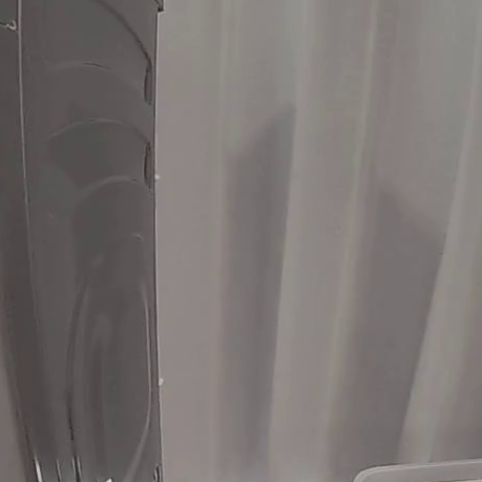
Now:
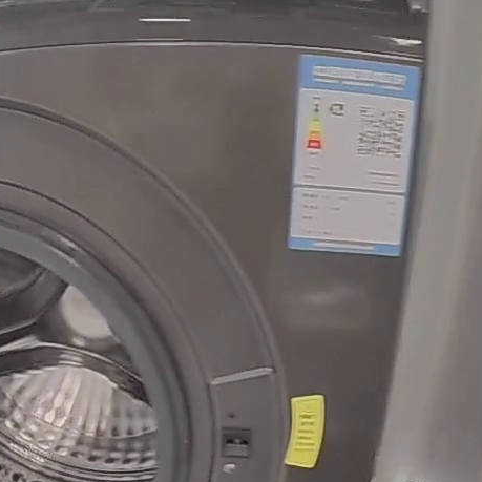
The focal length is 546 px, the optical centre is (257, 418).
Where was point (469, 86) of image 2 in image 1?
[347, 62]
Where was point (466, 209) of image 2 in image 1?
[357, 202]
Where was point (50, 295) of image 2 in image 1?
out of view
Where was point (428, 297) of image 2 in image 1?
[313, 303]
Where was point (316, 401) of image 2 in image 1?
out of view
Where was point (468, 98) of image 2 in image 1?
[347, 75]
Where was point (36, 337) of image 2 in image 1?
out of view
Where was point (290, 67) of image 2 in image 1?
out of view
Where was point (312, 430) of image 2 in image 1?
out of view
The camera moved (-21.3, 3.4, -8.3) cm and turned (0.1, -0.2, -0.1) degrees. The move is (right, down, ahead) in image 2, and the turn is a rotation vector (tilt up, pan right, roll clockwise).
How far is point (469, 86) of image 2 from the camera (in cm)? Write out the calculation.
Same point in image 1: (347, 62)
Lens distortion: too large to triangulate
Depth ~ 77.2 cm
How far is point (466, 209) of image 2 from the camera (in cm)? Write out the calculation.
Same point in image 1: (357, 202)
Lens distortion: too large to triangulate
Depth ~ 91.2 cm
